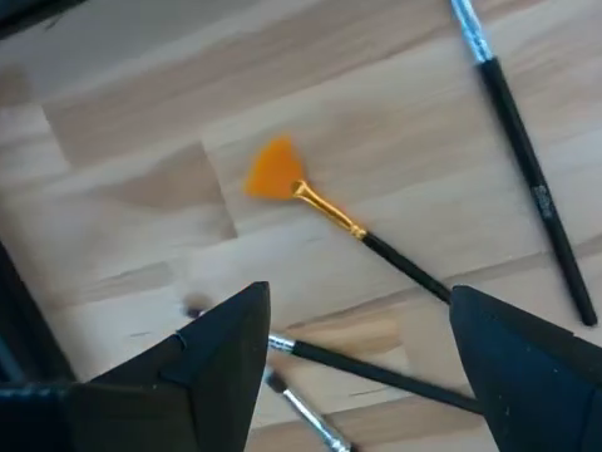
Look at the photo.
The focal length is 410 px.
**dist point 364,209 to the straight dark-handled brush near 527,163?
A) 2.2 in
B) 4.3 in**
A

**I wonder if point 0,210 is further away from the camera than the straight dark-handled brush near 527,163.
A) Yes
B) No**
A

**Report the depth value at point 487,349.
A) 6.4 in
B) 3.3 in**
B

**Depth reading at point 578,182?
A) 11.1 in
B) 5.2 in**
B

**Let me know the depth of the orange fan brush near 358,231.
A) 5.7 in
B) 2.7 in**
A

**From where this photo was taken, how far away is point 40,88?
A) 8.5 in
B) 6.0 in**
B

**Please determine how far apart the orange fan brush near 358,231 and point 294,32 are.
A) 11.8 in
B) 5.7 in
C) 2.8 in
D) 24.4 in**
C

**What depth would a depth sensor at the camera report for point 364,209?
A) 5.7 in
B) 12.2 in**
A

